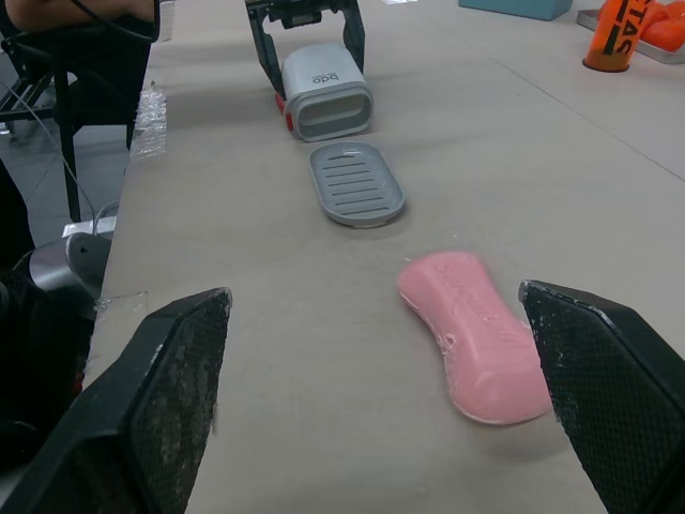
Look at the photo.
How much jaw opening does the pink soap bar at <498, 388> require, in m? I'd estimate 0.035 meters.
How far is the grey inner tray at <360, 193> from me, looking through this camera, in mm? Its depth is about 284 millimeters.
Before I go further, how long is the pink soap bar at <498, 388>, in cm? 8.6 centimeters, roughly.
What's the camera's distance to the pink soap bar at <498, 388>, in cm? I'd say 16.2 centimeters.
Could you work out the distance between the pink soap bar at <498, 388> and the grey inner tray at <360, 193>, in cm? 16.2 centimeters
